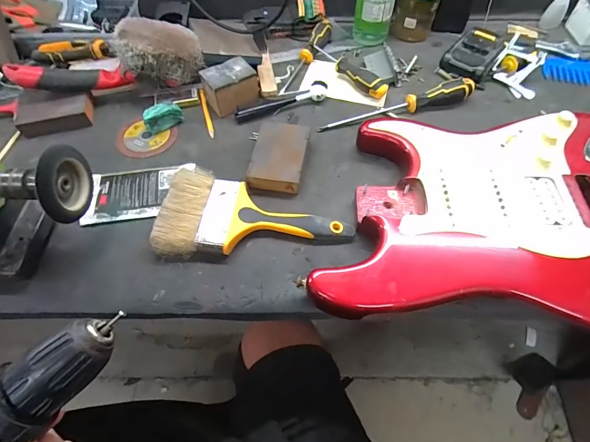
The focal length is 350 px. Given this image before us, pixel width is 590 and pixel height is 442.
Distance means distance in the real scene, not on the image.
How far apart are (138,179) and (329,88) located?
322 millimetres

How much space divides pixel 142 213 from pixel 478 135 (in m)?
0.451

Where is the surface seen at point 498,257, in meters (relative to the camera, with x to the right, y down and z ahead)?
(0.212, 0.038, 0.361)

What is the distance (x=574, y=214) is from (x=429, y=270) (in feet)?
0.613

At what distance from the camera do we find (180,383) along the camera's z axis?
1047 mm

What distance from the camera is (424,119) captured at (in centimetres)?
54.0

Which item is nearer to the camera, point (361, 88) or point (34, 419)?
point (34, 419)

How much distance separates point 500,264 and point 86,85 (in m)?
0.676

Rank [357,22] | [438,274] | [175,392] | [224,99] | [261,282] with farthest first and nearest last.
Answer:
[175,392], [357,22], [224,99], [261,282], [438,274]

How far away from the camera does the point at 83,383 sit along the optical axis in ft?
0.653

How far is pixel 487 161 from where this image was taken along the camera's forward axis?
0.431 metres

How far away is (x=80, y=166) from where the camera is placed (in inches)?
14.98

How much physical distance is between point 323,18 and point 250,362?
617mm

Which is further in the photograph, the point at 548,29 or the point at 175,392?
the point at 175,392

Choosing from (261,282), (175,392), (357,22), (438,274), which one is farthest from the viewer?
(175,392)

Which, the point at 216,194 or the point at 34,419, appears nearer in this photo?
the point at 34,419

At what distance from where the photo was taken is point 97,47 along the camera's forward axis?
583mm

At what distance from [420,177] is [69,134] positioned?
516 mm

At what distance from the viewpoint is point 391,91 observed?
575 mm

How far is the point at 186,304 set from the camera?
1.273 feet

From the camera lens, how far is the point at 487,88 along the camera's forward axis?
1.887ft

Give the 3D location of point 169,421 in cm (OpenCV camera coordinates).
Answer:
(-24.2, 38.6, 67.3)

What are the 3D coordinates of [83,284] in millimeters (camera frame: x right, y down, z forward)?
(-252, 76, 417)
